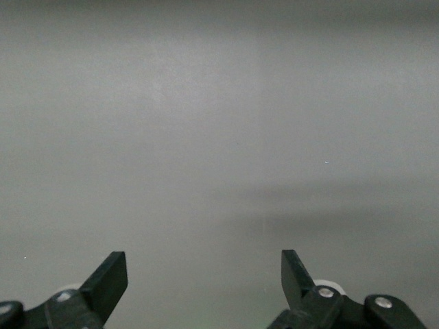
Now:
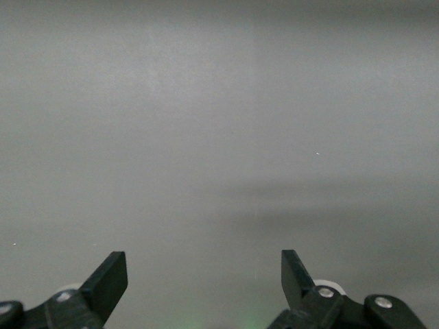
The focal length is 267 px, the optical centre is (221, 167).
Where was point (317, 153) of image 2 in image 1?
[326, 162]
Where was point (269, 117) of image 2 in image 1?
[275, 127]
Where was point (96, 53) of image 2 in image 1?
[101, 68]
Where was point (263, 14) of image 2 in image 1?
[266, 24]
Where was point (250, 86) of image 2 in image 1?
[255, 95]
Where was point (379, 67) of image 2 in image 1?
[388, 72]
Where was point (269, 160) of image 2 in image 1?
[276, 170]
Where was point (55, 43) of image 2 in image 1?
[61, 60]
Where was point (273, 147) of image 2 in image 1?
[280, 157]
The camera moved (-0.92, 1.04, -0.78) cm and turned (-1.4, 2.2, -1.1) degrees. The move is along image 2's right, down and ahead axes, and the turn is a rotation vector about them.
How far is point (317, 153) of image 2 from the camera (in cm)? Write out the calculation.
Match in image 1: (326, 162)
Lens distortion: small
Without the rotation = (326, 162) rotated by (1.4, -2.2, 1.1) degrees = (315, 157)
Disparity in y = 157 - 153 = 4 px, too small to triangulate
Depth by eye ~ 58.2 cm
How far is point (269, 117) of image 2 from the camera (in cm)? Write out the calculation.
Match in image 1: (275, 127)
Lens distortion: small
Without the rotation = (275, 127) rotated by (1.4, -2.2, 1.1) degrees = (265, 122)
Disparity in y = 122 - 117 = 5 px, too small to triangulate
Depth by eye ~ 56.8 cm
